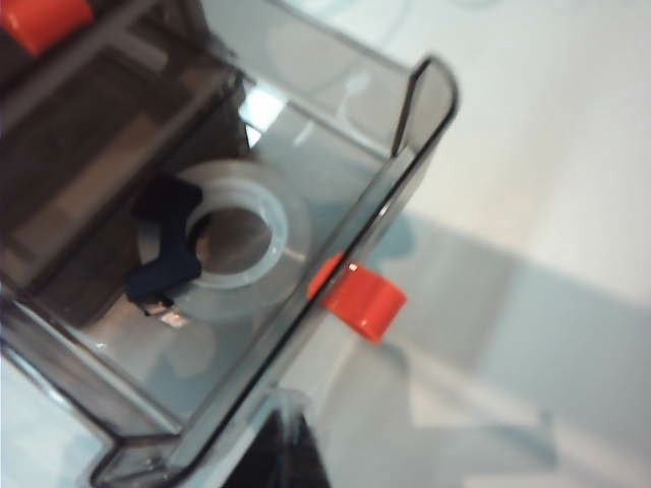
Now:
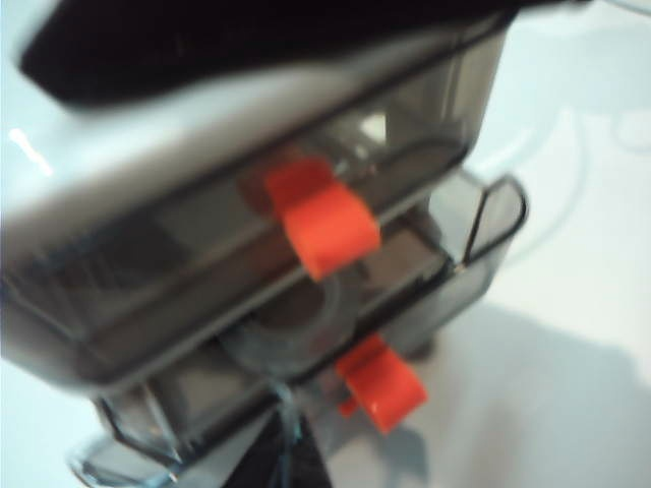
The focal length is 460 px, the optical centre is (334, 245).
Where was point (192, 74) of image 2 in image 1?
out of view
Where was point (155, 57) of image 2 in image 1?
out of view
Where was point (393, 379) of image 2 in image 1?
moved
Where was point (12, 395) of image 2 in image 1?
out of view
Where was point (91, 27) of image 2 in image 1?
out of view
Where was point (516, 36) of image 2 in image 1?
out of view
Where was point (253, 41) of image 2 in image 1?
out of view
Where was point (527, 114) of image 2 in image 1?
out of view
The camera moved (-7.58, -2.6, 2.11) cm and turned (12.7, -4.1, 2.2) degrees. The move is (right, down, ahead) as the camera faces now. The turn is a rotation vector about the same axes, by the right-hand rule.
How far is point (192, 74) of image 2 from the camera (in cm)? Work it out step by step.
Same point in image 1: out of view, so can't triangulate
Depth by eye ≈ 7.4 cm
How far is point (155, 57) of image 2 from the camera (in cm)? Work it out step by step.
Same point in image 1: out of view, so can't triangulate
Depth by eye ≈ 7.6 cm
